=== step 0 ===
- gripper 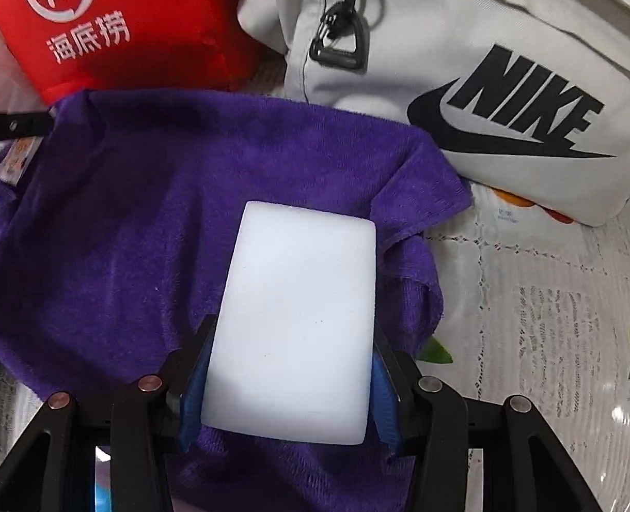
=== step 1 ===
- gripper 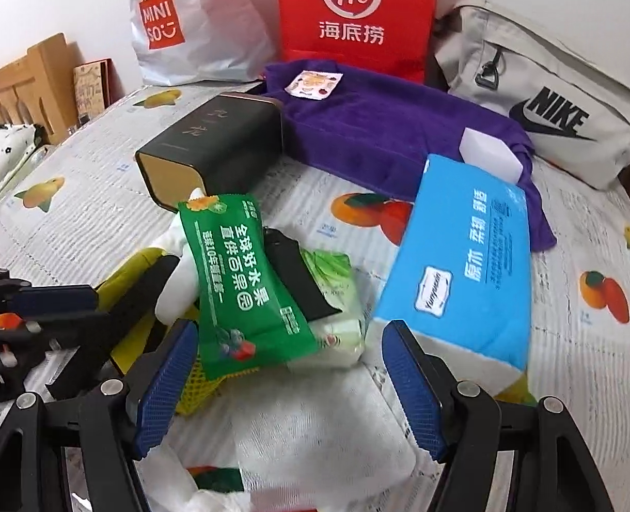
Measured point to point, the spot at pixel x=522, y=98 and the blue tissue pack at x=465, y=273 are 0.325 metres apart.
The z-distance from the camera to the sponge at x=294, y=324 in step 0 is 0.099 metres.
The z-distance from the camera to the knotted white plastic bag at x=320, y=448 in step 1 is 0.150 metres.
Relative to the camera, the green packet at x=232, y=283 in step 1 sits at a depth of 0.166 metres.
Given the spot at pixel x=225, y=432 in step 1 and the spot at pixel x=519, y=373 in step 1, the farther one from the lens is the spot at pixel x=225, y=432 in step 1.
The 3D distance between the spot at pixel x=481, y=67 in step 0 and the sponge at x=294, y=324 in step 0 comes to 0.145 metres.
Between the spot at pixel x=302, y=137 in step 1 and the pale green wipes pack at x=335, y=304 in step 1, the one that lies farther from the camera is the spot at pixel x=302, y=137 in step 1.
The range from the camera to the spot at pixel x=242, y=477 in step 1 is 0.133 metres.
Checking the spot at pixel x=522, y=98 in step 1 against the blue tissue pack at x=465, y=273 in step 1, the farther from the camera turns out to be the spot at pixel x=522, y=98 in step 1.
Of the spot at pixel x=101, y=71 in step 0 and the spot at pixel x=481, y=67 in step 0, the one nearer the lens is the spot at pixel x=481, y=67 in step 0.
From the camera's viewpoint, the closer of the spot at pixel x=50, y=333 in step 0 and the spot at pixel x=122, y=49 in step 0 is the spot at pixel x=50, y=333 in step 0.
